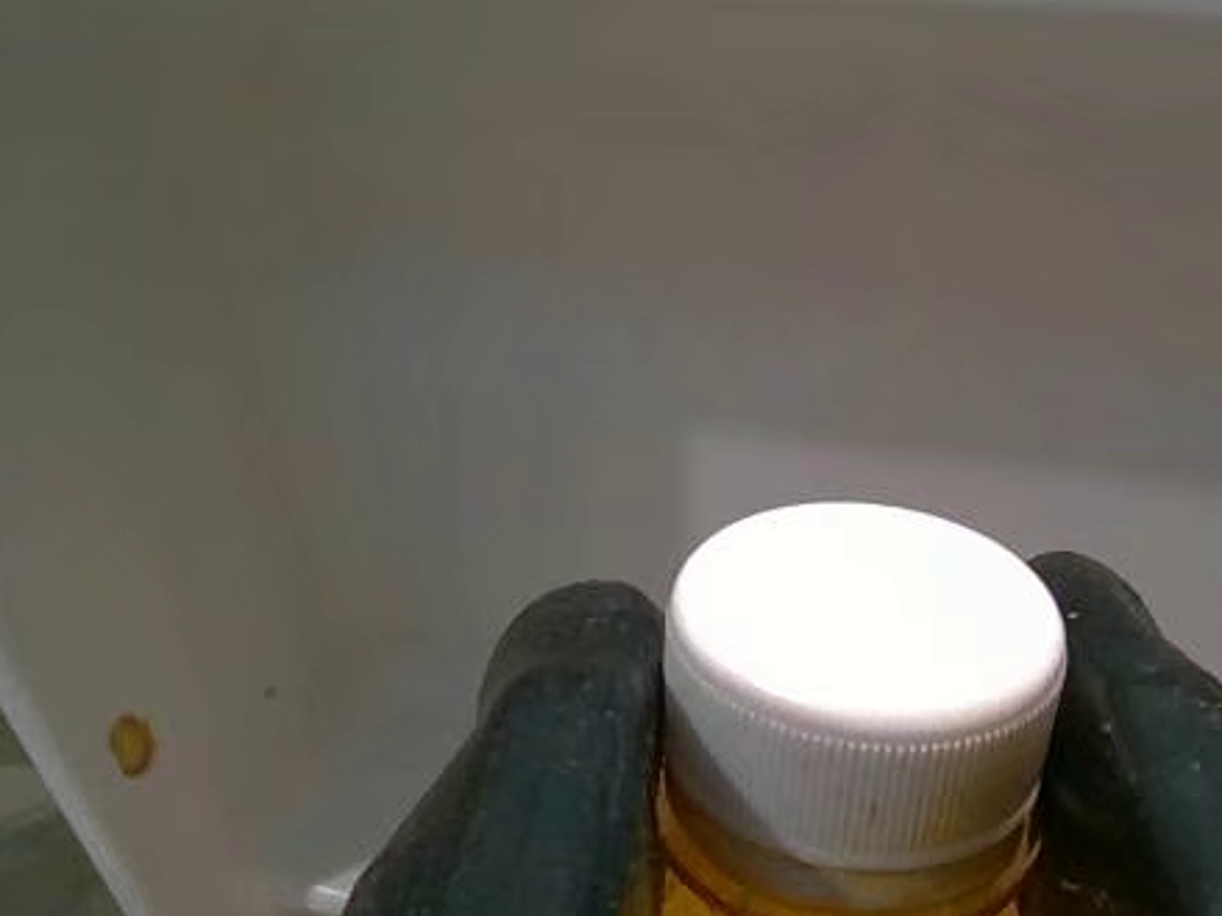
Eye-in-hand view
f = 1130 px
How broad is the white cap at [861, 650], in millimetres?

25 millimetres

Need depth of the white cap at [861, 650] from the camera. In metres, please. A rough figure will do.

0.07 metres

